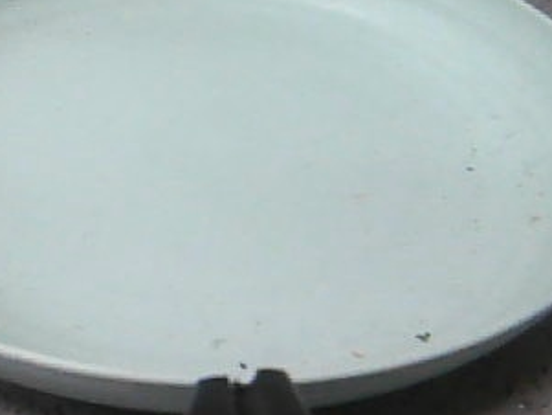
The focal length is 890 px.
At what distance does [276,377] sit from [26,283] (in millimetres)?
94

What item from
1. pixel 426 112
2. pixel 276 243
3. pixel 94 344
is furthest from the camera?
pixel 426 112

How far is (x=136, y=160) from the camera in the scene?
0.23 metres

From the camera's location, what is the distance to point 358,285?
0.20 m

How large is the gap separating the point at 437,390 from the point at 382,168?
71 millimetres

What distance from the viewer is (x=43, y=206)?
20.9 cm

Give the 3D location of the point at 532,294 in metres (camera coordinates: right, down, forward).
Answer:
(0.053, 0.018, 0.187)

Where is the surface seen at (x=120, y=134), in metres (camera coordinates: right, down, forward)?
(-0.041, -0.019, 0.234)

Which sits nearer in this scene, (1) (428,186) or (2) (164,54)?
(1) (428,186)

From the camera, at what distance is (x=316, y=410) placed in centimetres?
17.3

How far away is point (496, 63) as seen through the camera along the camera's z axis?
25.8cm

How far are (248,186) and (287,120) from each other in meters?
0.03

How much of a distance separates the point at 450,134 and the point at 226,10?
8.9 centimetres

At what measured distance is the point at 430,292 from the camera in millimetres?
198

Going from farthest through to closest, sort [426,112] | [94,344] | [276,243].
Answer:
[426,112], [276,243], [94,344]

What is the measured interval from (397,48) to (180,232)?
0.345 ft

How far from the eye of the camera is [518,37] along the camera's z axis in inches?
10.06

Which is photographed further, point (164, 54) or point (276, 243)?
point (164, 54)

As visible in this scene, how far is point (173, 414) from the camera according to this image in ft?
0.56

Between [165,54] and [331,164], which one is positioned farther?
[165,54]

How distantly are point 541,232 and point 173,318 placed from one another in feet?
0.29

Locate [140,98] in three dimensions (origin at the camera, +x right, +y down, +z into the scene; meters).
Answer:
(-0.038, -0.030, 0.249)

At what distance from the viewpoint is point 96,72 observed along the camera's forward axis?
0.26 m
